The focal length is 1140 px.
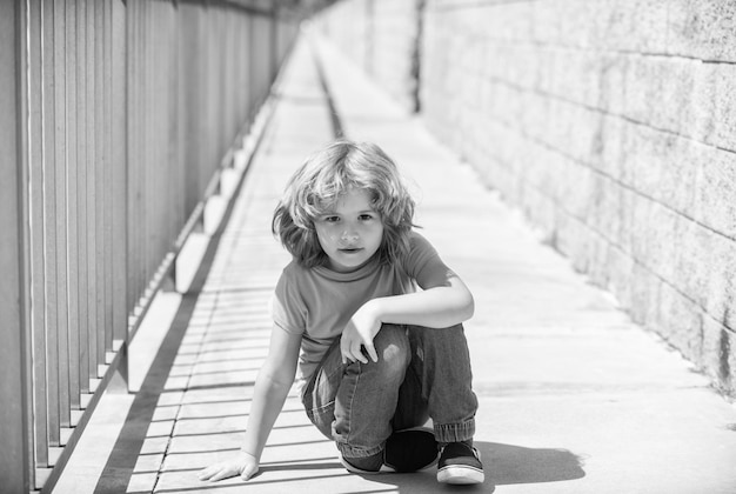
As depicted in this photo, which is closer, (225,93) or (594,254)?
(594,254)

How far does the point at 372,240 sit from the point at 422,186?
258 inches

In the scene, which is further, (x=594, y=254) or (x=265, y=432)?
(x=594, y=254)

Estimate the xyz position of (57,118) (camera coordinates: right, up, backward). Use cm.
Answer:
(-86, 36, -316)

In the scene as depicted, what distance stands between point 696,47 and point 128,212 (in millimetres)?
2381

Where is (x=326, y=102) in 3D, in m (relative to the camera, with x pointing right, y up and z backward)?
(-0.68, 2.36, -18.75)

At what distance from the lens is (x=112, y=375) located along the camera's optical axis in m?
3.95

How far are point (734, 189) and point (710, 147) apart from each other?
1.13ft

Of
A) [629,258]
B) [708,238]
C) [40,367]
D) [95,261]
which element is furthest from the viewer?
[629,258]

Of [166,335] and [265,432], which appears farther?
[166,335]

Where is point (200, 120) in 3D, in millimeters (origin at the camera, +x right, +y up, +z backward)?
(-1013, 764, -6914)

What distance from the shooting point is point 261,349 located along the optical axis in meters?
4.74

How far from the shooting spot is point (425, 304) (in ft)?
10.2

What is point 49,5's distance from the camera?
309 cm

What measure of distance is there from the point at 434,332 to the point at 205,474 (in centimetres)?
79

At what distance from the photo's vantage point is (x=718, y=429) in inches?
150

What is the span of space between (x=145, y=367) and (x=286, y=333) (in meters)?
1.39

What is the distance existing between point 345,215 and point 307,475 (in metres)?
0.78

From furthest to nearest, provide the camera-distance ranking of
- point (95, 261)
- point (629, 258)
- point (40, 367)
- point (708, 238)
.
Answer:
point (629, 258) → point (708, 238) → point (95, 261) → point (40, 367)

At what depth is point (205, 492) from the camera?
3.22 m

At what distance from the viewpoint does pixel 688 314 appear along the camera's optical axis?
462cm

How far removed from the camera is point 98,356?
3.67 meters

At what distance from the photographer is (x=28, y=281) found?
109 inches
